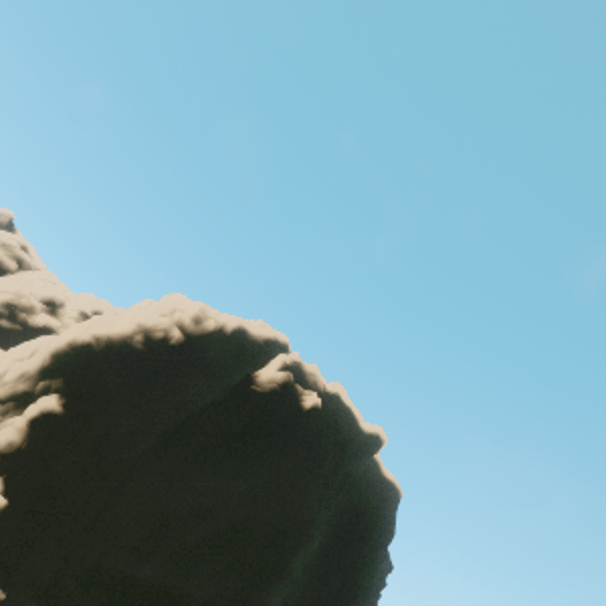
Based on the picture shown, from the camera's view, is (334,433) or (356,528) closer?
(334,433)

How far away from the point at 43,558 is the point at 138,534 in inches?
240

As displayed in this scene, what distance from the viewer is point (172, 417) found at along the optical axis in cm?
3711

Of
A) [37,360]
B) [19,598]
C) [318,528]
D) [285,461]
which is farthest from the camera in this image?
[318,528]

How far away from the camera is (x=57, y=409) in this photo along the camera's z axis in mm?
33232

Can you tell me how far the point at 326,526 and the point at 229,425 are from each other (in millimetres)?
12002

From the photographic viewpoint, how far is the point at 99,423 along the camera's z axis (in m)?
35.0

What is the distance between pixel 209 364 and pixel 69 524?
39.6 feet

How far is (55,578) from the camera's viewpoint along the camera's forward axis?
32.7 metres

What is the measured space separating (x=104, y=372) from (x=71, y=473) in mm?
5743

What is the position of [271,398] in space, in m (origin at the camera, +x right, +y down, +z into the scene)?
(-2.17, 5.77, 38.14)

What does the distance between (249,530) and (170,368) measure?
10.6 meters

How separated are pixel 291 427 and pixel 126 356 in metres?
10.5

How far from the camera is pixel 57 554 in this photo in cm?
3324

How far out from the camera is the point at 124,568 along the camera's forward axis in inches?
1486

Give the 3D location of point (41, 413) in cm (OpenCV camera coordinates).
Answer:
(-1435, 618, 3325)

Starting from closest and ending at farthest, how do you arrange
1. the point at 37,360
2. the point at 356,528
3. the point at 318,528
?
the point at 37,360, the point at 318,528, the point at 356,528

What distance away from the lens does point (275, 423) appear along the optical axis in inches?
1470

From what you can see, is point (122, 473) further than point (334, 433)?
No

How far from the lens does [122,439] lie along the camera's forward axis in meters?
35.7

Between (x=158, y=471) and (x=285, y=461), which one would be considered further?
(x=285, y=461)

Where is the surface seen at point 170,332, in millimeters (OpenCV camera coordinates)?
(-8153, 1939, 37878)

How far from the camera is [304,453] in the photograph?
39.6 metres
